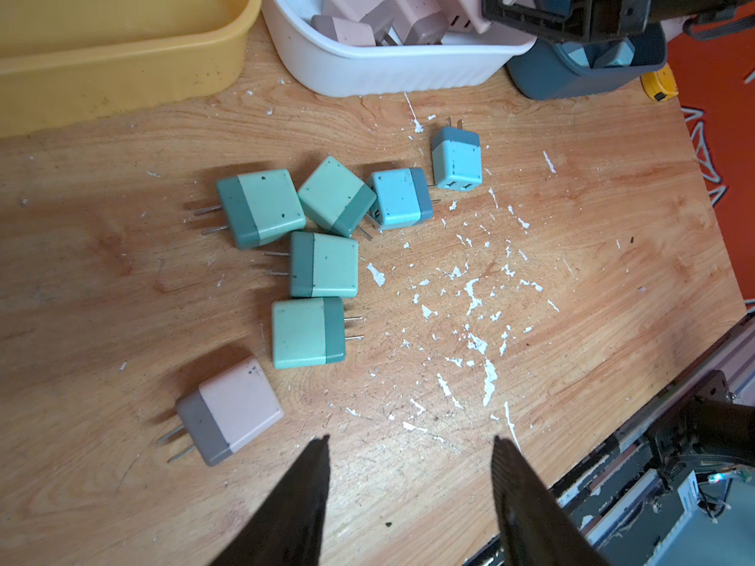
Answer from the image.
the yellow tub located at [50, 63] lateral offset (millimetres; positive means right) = -156
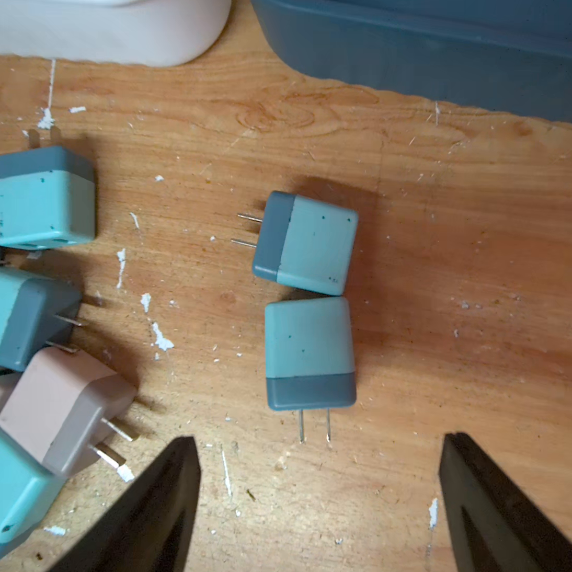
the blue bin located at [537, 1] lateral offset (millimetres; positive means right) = 123
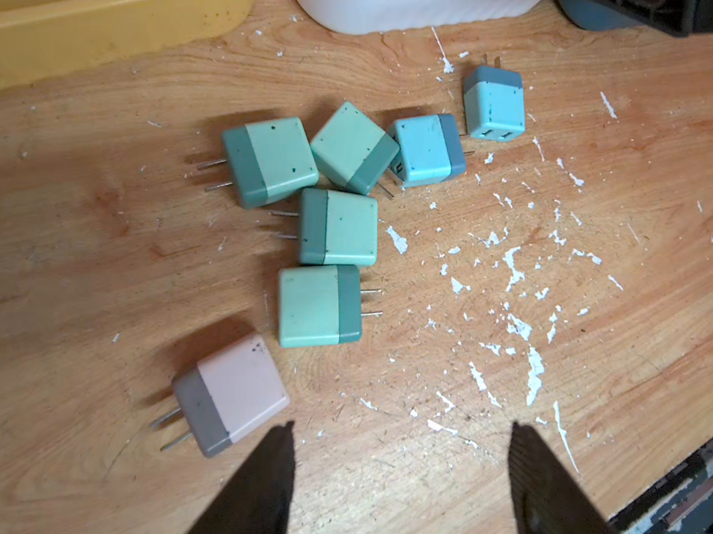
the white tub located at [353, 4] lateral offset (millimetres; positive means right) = -26
